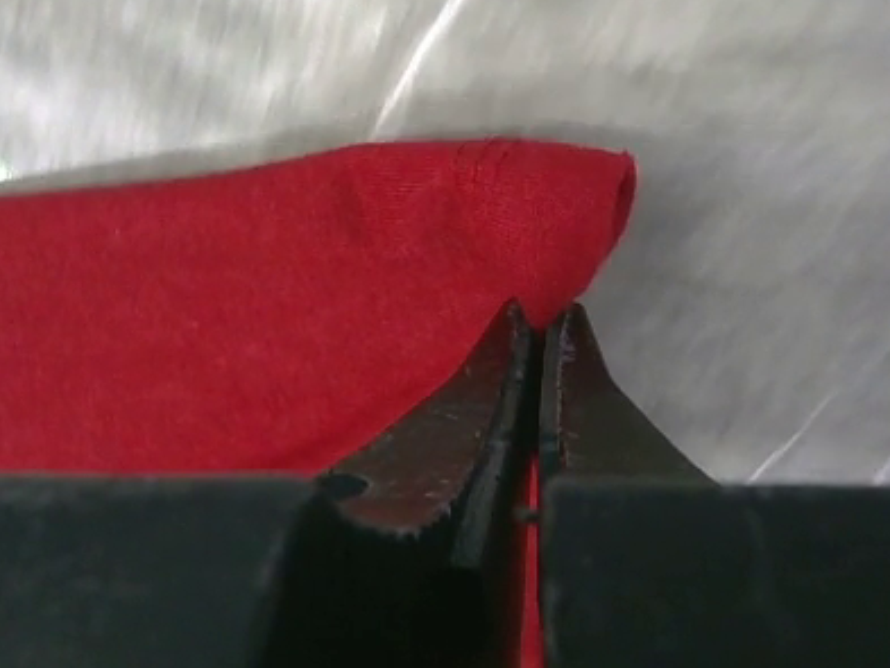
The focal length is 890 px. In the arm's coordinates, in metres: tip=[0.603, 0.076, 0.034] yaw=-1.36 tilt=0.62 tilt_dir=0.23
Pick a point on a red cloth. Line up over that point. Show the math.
Red cloth: pixel (252, 318)
Going straight down, the gripper lands at: (547, 295)
Gap right in the image ≈ -0.054 m
Gap up in the image ≈ -0.004 m
Image right, in the arm's axes = (cos(yaw), sin(yaw)) = (cos(-1.36), sin(-1.36)) = (0.209, -0.978)
Image up, in the arm's axes = (-sin(yaw), cos(yaw)) = (0.978, 0.209)
Move = gap right × image right + gap up × image up = -0.054 × (0.209, -0.978) + (-0.004) × (0.978, 0.209) = (-0.015, 0.052) m
Target = tip + move = (0.603, 0.076) + (-0.015, 0.052) = (0.588, 0.128) m
Length of the move = √((-0.015)² + 0.052²) = 0.054 m
Already lined up (within 0.02 m)? 0.054 ≥ 0.02, so no
